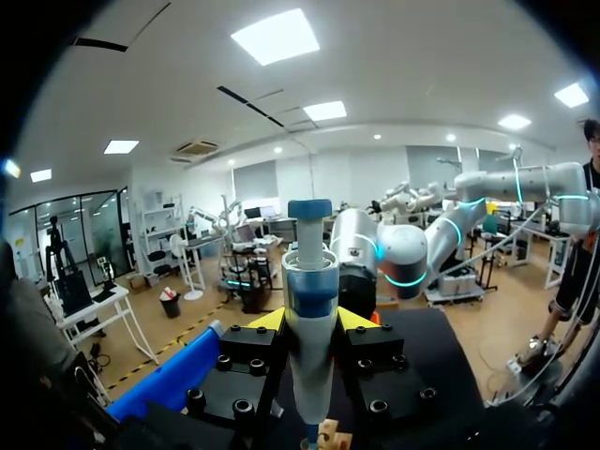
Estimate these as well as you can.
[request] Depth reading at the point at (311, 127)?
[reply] Estimated at 11.2 ft.
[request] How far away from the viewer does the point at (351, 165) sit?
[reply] About 16.4 ft from the camera.
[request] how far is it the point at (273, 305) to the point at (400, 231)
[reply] About 7.3 ft apart.
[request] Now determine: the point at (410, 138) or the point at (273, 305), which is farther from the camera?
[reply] Probably the point at (410, 138).
